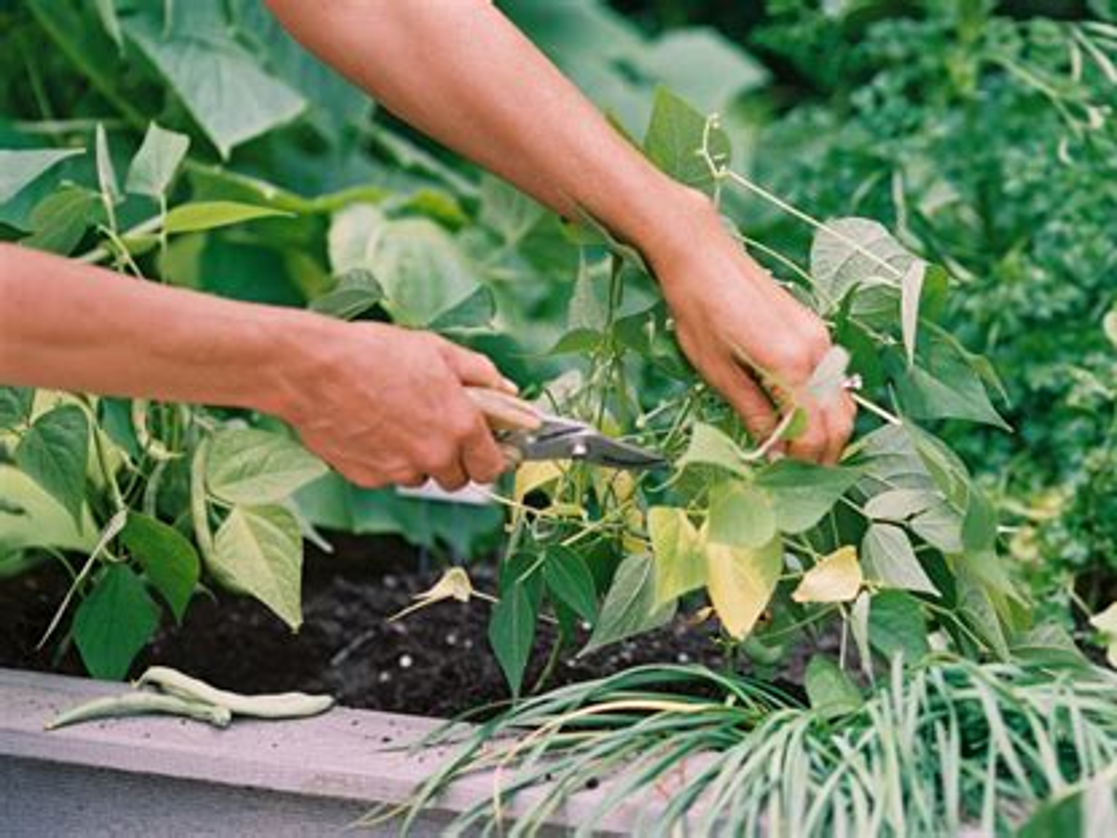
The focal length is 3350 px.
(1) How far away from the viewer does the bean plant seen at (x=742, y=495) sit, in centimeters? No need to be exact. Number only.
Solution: 186
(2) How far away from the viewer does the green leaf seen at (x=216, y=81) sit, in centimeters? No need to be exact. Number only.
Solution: 284
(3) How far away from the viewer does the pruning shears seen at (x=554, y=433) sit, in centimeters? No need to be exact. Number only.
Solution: 187
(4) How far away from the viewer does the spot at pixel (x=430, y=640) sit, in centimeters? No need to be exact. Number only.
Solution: 245
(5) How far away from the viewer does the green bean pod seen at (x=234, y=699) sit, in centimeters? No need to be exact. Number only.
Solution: 203
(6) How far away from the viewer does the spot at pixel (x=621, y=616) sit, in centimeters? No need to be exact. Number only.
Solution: 198
